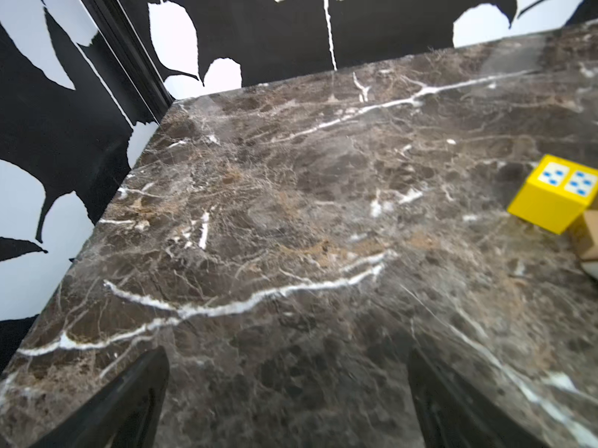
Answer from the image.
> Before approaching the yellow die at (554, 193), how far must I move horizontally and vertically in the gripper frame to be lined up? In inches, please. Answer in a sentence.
Move the gripper 6.2 in to the right and 1.3 in up.
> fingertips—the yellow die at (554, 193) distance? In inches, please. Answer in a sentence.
The gap between the jaw tips and the yellow die at (554, 193) is about 6.9 in.
